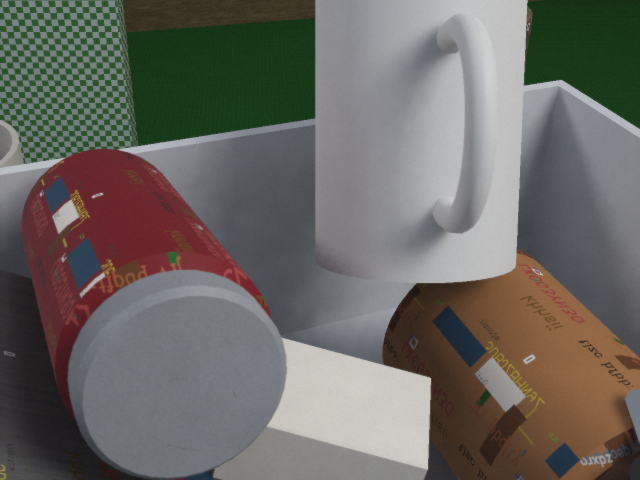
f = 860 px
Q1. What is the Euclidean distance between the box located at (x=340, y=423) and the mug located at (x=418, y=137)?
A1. approx 9.9 centimetres

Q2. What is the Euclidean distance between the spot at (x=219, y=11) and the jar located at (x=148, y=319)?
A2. approx 348.9 centimetres

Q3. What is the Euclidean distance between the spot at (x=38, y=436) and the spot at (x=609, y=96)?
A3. approx 306.4 centimetres

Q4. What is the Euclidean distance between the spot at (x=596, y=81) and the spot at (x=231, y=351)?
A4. approx 317.3 centimetres

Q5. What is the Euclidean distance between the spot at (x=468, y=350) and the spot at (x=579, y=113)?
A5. approx 15.3 centimetres

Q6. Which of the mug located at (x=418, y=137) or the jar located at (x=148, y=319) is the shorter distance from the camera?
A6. The jar is closest.

